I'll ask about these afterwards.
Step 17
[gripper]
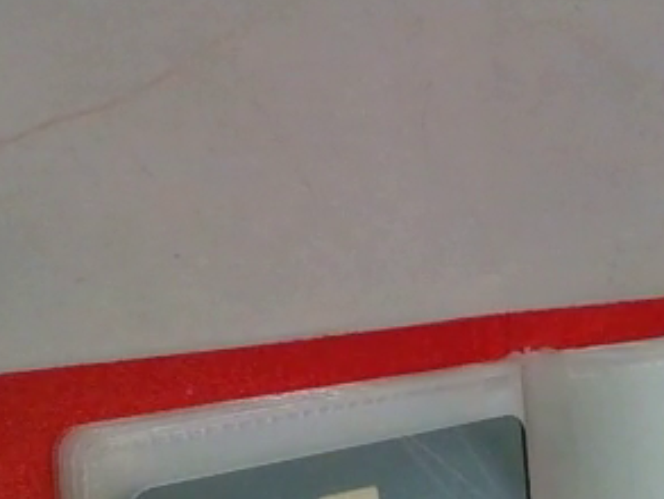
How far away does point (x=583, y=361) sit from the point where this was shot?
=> About 13.0 cm.
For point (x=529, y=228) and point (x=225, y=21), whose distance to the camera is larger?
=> The farther one is point (x=529, y=228).
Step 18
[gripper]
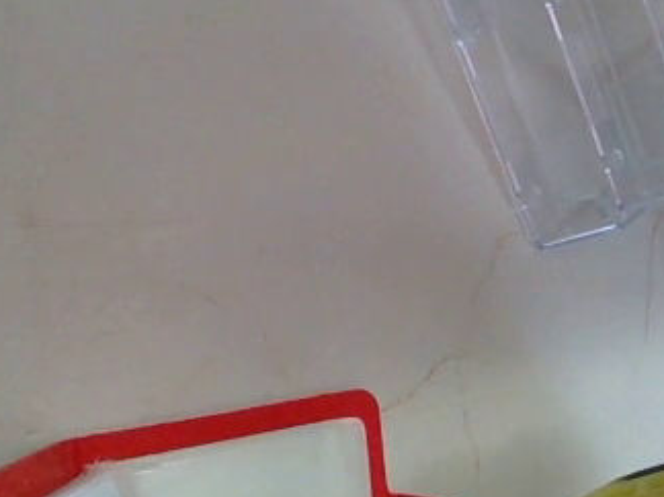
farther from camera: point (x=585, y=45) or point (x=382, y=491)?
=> Point (x=585, y=45) is the more distant one.
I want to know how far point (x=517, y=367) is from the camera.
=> Roughly 26.8 cm from the viewpoint.
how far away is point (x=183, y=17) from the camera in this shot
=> About 20.3 cm.
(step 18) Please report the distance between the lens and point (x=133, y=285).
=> 17.9 cm, roughly.
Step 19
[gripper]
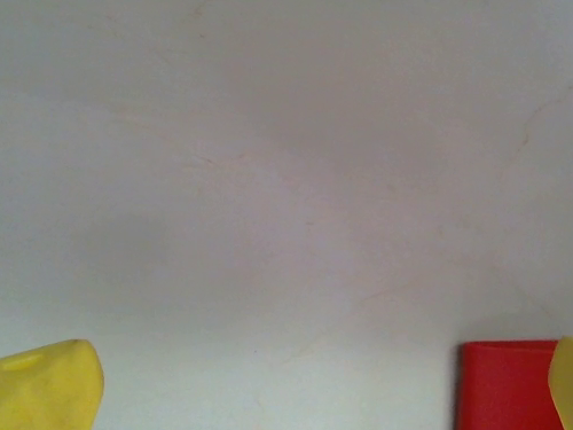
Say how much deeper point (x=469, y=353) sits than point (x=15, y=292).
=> Looks like 5.4 cm.
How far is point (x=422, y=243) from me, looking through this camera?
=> 22.3 cm or so.
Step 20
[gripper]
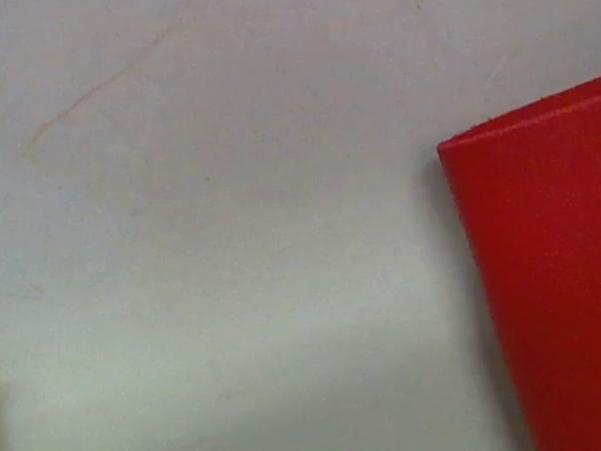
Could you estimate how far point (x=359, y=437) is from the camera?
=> Depth: 10.7 cm.
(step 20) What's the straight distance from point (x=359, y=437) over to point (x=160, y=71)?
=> Around 6.2 cm, point to point.
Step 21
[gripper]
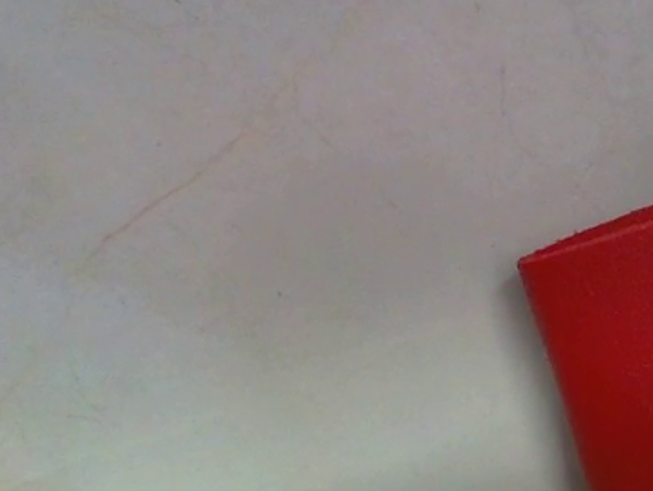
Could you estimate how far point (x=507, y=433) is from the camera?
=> It's roughly 10.0 cm from the lens.
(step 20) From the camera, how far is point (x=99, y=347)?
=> Roughly 10.2 cm from the viewpoint.
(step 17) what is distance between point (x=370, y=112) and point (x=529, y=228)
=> Straight line: 3.1 cm.
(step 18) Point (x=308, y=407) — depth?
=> About 20.3 cm from the camera.
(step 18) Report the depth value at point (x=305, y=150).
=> Looks like 22.2 cm.
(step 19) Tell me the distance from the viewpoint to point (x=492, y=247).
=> The camera is 23.7 cm from point (x=492, y=247).
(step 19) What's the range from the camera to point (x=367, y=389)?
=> 20.9 cm from the camera.
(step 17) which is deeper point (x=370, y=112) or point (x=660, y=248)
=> Point (x=660, y=248), it's more distant.
